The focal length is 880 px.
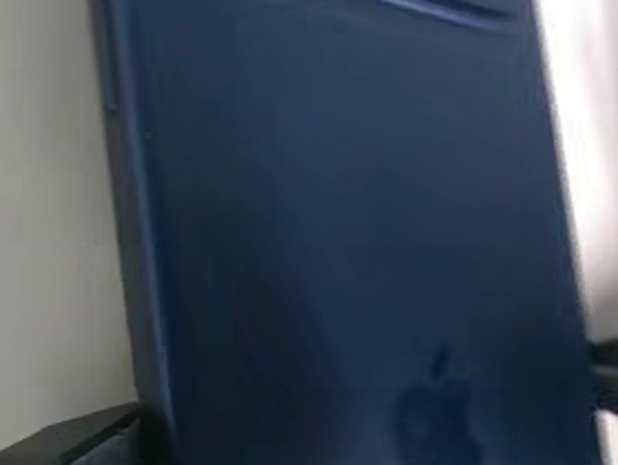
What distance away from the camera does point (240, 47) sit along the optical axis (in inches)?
4.14

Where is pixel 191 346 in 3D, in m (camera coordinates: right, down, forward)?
(-0.012, 0.012, 0.091)

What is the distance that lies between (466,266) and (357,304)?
23mm

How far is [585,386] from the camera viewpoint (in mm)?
131

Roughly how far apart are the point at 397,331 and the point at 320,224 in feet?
0.058

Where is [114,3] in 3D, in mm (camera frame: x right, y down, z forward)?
(-20, -23, 96)

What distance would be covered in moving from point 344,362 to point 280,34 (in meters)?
0.040

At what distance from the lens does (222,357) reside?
0.093 m

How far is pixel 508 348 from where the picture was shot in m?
0.125

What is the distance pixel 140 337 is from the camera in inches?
3.63

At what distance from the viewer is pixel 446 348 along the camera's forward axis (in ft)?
0.385

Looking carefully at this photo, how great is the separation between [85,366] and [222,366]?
0.067 ft

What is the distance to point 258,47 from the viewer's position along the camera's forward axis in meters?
0.107

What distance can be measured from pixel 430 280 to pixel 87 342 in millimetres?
45

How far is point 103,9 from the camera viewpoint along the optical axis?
0.097 metres

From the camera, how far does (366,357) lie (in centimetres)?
10.7

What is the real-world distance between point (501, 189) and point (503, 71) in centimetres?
1.9

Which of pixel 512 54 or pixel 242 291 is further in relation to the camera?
pixel 512 54

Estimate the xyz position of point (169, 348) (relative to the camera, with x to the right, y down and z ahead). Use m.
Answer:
(-0.014, 0.012, 0.090)
